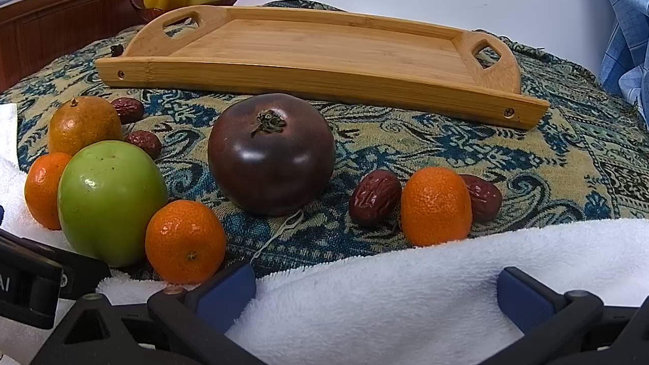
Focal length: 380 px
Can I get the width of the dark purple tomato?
Close to 0.06 m.
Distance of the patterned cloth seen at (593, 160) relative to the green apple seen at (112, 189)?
About 0.32 m, straight-line.
